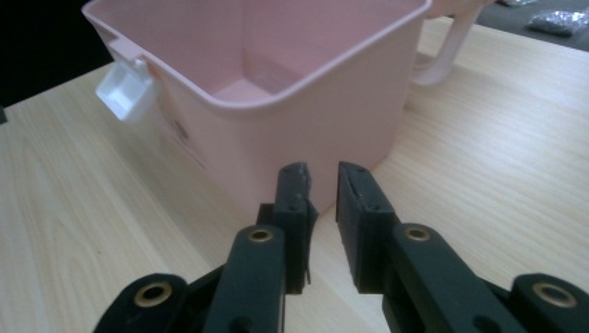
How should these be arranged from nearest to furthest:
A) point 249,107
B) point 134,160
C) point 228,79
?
point 249,107
point 134,160
point 228,79

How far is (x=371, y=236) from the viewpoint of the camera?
74 millimetres

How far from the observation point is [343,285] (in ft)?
0.649

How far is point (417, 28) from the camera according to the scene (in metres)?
0.183

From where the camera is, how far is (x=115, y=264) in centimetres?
22.4

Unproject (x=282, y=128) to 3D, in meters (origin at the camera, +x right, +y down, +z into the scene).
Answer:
(-0.005, -0.018, 0.144)

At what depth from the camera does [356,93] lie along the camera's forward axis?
0.173 metres

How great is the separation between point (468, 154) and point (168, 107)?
0.243m

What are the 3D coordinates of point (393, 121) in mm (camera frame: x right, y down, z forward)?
(78, -35, 236)

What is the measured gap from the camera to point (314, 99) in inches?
5.77

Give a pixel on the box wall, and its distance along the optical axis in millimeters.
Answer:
(327, 110), 161 millimeters

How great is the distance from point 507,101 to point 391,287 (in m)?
0.308

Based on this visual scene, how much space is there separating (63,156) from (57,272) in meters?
0.139

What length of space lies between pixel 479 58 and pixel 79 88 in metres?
0.499

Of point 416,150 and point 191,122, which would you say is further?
point 416,150

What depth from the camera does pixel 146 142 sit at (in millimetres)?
310

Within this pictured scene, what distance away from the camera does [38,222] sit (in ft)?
0.844

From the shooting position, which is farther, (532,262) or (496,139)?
(496,139)
